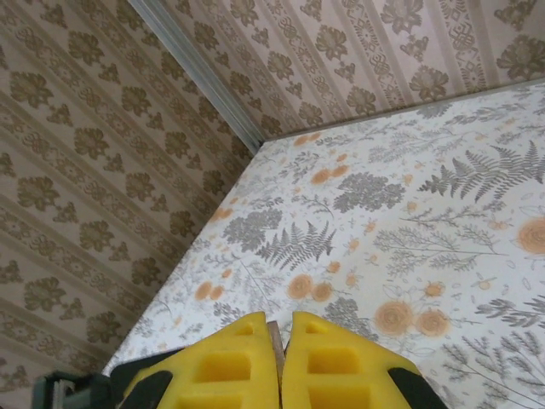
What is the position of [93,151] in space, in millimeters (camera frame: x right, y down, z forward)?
(-381, -111, 693)

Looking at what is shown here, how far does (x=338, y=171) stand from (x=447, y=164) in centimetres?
19.4

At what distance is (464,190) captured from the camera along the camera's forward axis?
0.42 metres

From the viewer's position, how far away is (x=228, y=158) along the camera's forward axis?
3.039ft

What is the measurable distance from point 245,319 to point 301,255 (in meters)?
0.44

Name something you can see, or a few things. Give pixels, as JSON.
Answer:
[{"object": "thin metal strip", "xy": [274, 340]}]

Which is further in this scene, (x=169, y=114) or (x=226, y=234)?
(x=169, y=114)

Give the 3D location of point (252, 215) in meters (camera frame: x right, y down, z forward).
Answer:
(-0.047, 0.022, 0.691)

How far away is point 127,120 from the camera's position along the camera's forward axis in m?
0.74

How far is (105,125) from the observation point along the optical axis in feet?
2.33

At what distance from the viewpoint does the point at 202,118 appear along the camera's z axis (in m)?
0.87

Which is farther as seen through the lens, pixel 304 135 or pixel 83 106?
pixel 304 135

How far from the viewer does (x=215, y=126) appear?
35.36 inches

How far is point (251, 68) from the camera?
0.79 metres

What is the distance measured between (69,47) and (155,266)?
49.6cm

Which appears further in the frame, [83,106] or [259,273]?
[83,106]

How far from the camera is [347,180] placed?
584 mm

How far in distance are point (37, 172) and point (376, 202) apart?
621mm
